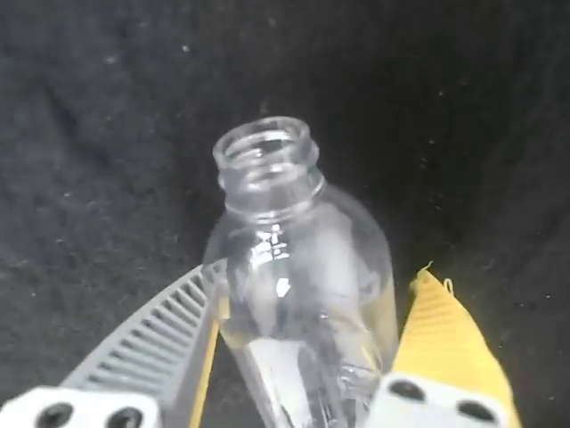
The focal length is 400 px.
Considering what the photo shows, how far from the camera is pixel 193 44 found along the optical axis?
8.8cm

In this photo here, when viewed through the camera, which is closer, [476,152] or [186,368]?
[186,368]

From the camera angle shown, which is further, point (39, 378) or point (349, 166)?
point (39, 378)

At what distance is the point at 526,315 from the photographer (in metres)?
0.143

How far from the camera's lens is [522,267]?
131mm

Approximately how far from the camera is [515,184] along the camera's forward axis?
11.4cm

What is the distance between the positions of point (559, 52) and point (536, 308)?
0.089m

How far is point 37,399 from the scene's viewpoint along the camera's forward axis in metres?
0.072

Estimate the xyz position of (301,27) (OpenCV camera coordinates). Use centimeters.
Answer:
(0.6, -3.9, 8.8)

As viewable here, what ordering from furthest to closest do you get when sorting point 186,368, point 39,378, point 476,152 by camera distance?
point 39,378, point 476,152, point 186,368

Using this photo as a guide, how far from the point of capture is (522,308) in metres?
0.141

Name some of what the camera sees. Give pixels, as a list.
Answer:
- clear bottle (303, 268)

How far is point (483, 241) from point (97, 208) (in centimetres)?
11.3

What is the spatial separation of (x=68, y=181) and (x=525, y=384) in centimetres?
18.5

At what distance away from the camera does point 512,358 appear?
155 mm

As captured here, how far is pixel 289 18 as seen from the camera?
0.087 metres

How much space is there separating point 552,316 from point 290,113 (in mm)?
122

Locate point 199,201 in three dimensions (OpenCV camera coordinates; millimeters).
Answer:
(-21, -2, 110)
